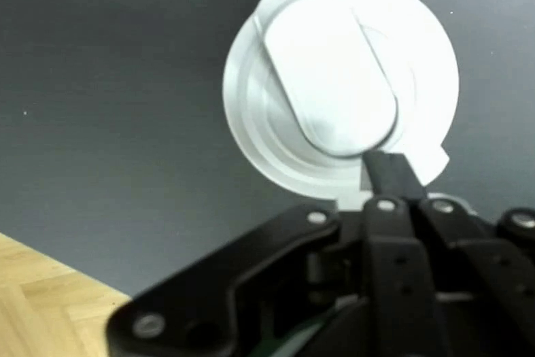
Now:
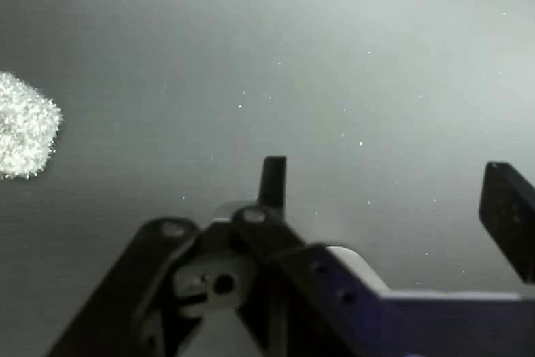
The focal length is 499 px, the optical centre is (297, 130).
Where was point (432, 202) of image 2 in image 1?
out of view
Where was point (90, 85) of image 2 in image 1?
out of view
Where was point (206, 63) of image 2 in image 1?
out of view
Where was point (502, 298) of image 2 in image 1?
on the gripper
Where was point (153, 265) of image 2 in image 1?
on the gripper
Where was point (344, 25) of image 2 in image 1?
out of view
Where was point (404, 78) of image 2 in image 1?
out of view
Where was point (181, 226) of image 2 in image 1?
on the gripper
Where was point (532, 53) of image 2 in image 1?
out of view
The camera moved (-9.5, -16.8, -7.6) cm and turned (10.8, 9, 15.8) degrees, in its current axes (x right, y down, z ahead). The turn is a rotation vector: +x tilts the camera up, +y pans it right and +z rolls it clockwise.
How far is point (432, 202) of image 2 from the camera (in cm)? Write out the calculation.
Same point in image 1: out of view, so can't triangulate
Depth ≈ 50.5 cm
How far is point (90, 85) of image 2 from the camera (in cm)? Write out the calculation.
Same point in image 1: out of view, so can't triangulate
Depth ≈ 41.6 cm
